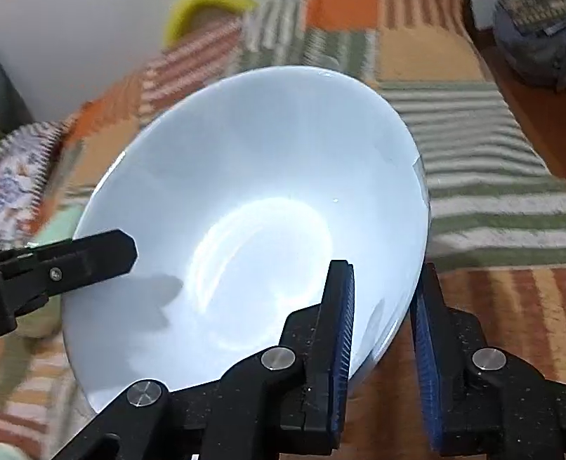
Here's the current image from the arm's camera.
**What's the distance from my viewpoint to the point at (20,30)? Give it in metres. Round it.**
1.35

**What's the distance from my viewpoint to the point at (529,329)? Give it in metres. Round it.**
0.19

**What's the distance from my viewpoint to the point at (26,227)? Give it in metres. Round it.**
0.73

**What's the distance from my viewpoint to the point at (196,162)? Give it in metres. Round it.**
0.20

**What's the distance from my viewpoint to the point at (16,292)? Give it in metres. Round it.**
0.12

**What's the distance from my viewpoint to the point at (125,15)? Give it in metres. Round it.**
1.33

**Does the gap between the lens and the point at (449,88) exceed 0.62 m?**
no

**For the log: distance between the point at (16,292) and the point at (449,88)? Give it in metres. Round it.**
0.44

